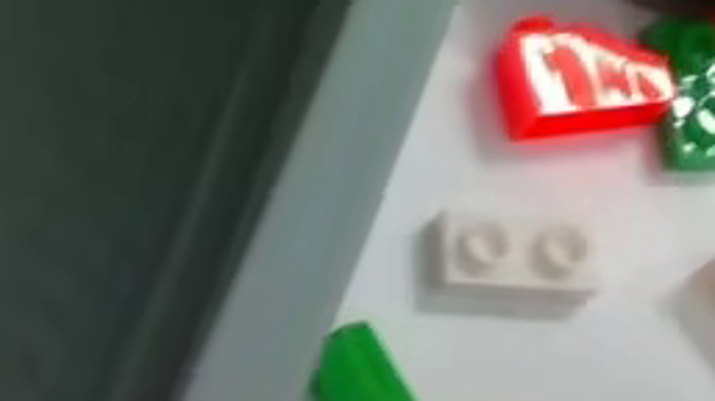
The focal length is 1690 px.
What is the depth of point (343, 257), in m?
0.171
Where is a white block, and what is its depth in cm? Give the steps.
Position in the image: (510, 252)
Endpoints: (434, 251), (592, 257)
Size in the image = √((592 − 434)² + (257 − 251)²) = 158 px
Real size ≈ 3.1 cm
Depth = focal length × real size / size in the image = 1690 × 3.1 / 158 = 33.2 cm
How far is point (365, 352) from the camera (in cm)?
31.9
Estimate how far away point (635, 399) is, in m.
0.333
